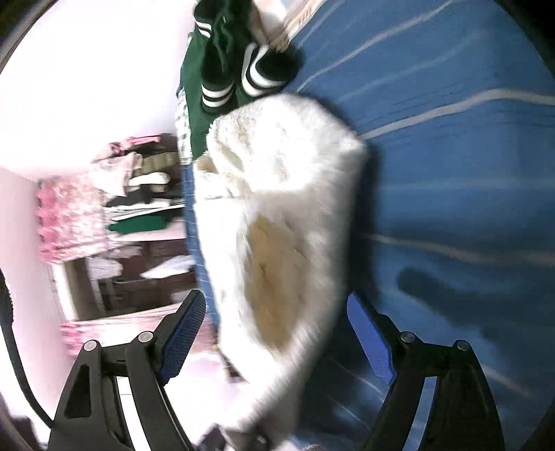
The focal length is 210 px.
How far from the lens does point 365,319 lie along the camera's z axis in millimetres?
85

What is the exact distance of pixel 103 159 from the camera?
131.8cm

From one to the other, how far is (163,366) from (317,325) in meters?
0.108

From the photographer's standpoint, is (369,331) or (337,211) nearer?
(369,331)

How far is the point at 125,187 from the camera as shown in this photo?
1439 millimetres

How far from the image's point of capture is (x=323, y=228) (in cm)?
13.3

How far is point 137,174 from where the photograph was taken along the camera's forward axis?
1.453 meters

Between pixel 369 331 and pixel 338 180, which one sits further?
pixel 338 180

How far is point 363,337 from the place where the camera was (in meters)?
0.085

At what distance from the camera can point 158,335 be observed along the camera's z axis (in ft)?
0.223

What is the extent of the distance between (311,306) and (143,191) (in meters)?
1.845

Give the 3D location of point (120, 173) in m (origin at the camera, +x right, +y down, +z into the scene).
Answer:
(-1.349, -0.491, 1.393)

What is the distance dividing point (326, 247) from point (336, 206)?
0.027 meters

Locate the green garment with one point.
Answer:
(221, 68)

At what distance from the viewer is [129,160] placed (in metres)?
1.393

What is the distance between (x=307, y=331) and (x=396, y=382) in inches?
3.73

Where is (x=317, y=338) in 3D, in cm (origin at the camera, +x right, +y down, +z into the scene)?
(2.7, 7.7, 14.0)

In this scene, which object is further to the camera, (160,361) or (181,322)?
(181,322)
